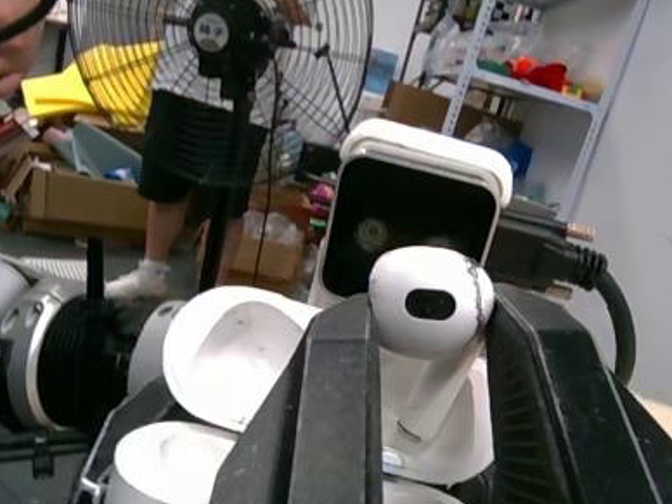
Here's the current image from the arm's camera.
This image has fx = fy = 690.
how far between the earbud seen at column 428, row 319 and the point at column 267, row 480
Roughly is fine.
Approx. 0.04 m
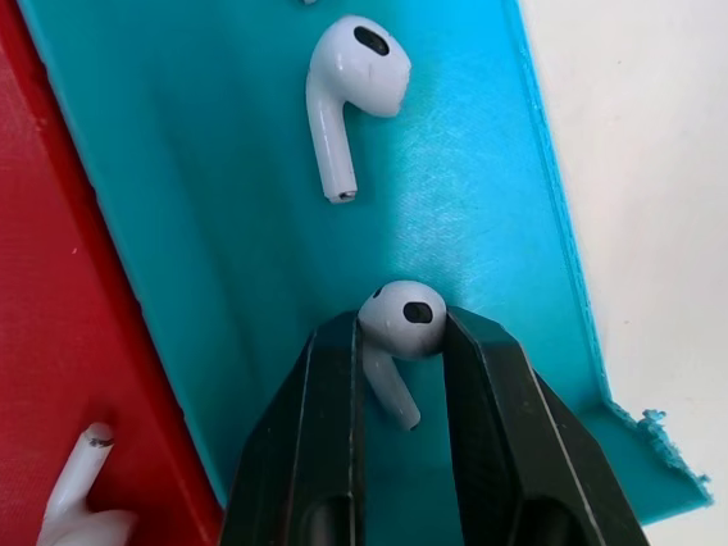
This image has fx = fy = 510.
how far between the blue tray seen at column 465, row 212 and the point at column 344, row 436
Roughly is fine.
Approx. 0.06 m
